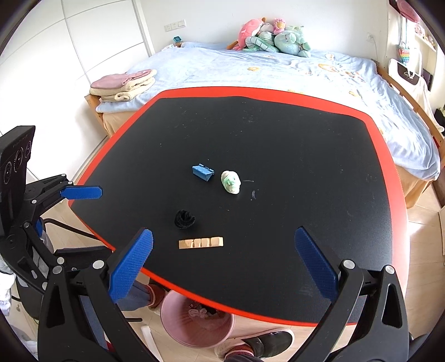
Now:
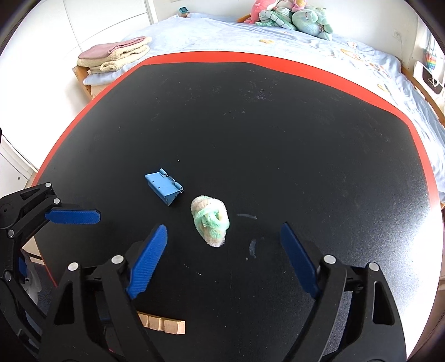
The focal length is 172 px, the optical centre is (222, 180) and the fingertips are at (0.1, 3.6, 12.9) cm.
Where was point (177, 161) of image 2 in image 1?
[207, 159]
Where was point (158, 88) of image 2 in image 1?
[181, 117]
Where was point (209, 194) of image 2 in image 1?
[230, 170]
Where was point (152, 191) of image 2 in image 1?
[195, 175]
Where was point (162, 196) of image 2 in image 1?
[203, 175]
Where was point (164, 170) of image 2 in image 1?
[201, 164]
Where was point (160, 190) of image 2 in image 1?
[202, 172]
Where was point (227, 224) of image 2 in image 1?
[239, 183]
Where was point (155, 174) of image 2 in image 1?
[197, 166]
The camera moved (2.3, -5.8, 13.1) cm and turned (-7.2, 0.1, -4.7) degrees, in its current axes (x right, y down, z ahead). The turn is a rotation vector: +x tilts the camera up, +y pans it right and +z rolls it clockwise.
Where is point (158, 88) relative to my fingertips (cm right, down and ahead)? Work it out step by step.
In image 1: (181, 117)
Lens distortion: too large to triangulate
Depth by eye ~ 25.2 cm
Right of the camera ~ -11.2 cm
Down from the camera ~ -16.0 cm
From the fingertips = (right, down, depth) - fingertips = (-11.2, -16.0, 25.2) - (0.1, 3.6, 12.9) = (-11.3, -19.6, 12.3) cm
If I closed now, would that point be between the fingertips? no
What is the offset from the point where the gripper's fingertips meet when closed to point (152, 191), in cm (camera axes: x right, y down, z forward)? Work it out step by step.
In image 1: (195, 175)
Lens distortion: too large to triangulate
Depth by eye ~ 15.1 cm
Right of the camera ~ -6.5 cm
Down from the camera ~ 1.0 cm
From the fingertips = (right, down, depth) - fingertips = (-6.5, 1.0, 15.1) - (0.1, 3.6, 12.9) = (-6.6, -2.6, 2.2) cm
If I closed now, would that point be between the fingertips? no
